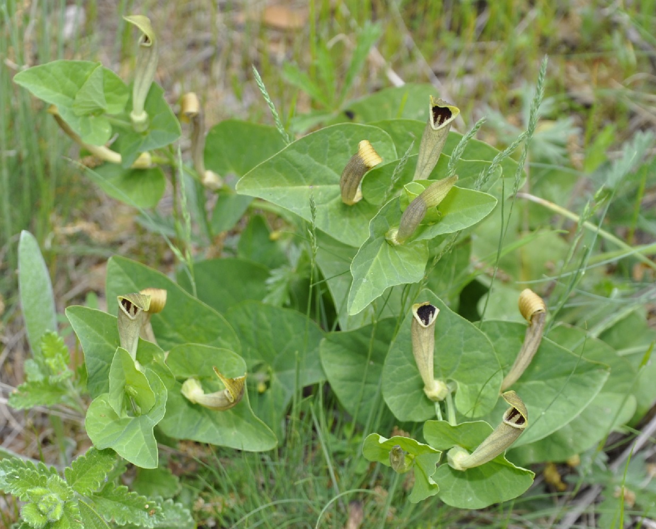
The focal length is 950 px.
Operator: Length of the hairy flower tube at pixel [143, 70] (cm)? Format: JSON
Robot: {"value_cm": 3.9}
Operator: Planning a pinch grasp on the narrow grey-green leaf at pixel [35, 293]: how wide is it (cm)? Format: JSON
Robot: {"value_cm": 1.1}
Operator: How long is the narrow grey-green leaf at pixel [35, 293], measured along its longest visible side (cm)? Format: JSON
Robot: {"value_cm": 4.8}
